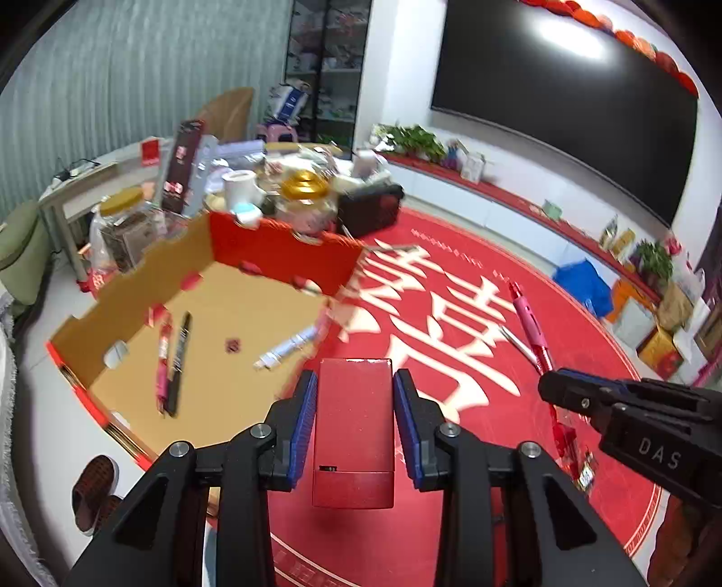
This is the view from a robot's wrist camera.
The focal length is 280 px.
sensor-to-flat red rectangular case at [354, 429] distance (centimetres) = 11
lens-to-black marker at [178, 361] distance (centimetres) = 25
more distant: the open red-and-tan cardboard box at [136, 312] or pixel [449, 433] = open red-and-tan cardboard box at [136, 312]
